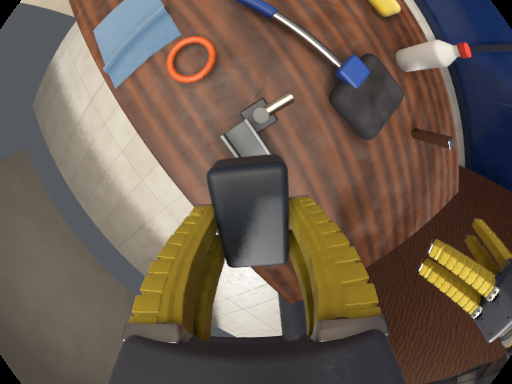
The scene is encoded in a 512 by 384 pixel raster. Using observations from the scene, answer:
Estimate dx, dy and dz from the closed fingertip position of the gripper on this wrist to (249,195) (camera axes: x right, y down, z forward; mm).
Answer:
(-3, -26, -31)

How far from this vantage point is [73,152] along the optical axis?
1.124 m

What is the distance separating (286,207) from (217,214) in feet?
0.150

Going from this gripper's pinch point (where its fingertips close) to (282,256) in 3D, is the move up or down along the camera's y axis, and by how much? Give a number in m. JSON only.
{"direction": "down", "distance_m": 0.021}

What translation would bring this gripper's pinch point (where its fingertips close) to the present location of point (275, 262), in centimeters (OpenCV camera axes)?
(1.7, 2.7, -0.9)

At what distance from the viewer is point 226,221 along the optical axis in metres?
0.120

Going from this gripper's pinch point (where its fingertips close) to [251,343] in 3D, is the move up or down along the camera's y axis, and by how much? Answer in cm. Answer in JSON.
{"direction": "down", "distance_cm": 1.9}

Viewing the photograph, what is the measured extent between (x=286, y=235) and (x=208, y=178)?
0.066 m

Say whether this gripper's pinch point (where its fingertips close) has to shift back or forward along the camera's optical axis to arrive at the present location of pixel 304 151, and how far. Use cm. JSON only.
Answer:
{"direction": "forward", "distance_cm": 21.7}

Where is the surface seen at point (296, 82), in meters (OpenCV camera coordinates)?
(0.079, -0.213, 0.305)

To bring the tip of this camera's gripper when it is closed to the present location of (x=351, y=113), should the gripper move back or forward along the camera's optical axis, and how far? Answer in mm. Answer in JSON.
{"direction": "forward", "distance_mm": 135}

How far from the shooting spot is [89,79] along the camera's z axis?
2.880 feet

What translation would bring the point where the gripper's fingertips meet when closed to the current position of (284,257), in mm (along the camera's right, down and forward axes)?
(23, 22, -10)

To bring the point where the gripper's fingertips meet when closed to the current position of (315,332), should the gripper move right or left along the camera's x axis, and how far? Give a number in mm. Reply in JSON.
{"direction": "right", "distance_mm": 20}

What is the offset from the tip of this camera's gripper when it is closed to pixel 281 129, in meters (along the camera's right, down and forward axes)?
(0.052, -0.152, 0.200)

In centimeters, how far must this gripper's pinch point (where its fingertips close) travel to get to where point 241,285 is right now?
183.3

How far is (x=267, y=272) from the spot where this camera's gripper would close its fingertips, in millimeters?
411

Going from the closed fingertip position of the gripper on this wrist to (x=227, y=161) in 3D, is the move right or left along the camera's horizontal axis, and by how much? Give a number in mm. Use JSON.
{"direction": "left", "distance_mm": 18}

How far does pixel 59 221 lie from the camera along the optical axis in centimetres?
136.0

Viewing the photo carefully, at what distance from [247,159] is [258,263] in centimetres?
8.0
